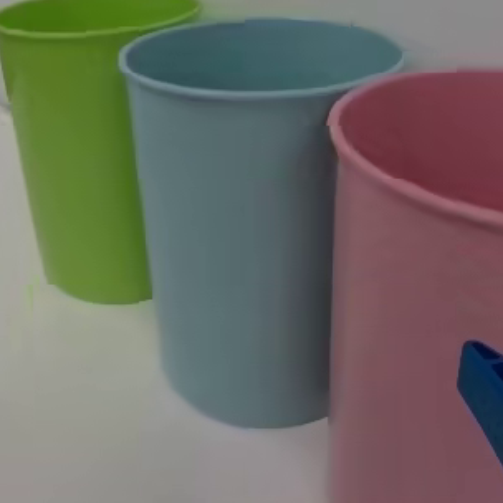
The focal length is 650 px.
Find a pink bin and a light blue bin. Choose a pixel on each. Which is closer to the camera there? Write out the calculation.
Pink bin: pixel (417, 411), depth: about 25.3 cm
Light blue bin: pixel (245, 212), depth: about 33.6 cm
Depths: 25.3 < 33.6
Closer to the camera: pink bin
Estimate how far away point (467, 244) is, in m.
0.205
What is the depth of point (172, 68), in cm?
42.8
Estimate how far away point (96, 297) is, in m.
0.528
